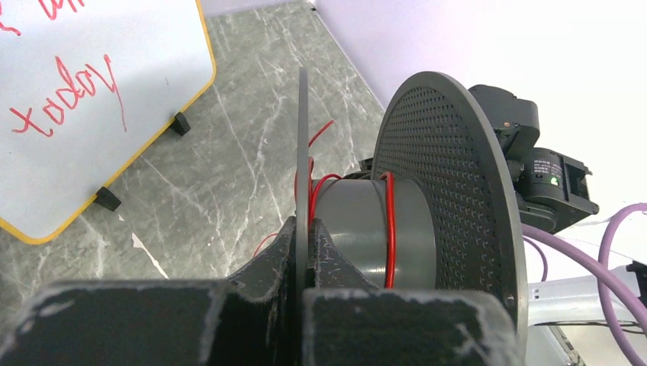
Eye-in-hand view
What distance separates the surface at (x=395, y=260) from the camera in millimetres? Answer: 160 mm
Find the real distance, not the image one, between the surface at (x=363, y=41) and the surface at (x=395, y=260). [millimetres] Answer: 763 mm
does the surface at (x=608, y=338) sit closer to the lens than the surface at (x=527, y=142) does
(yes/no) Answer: No
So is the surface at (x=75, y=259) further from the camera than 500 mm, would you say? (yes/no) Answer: No
